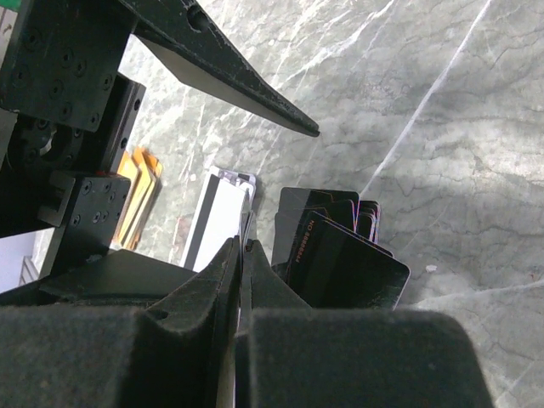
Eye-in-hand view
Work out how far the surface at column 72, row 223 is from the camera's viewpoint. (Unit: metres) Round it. 0.15 m.
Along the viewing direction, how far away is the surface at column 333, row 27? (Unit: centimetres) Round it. 21 cm.
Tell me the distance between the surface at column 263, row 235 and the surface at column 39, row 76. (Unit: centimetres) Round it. 16 cm.
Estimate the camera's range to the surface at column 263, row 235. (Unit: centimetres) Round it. 24 cm.
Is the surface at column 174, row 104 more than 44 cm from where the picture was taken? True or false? False.
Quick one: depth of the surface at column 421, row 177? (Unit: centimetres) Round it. 17 cm.
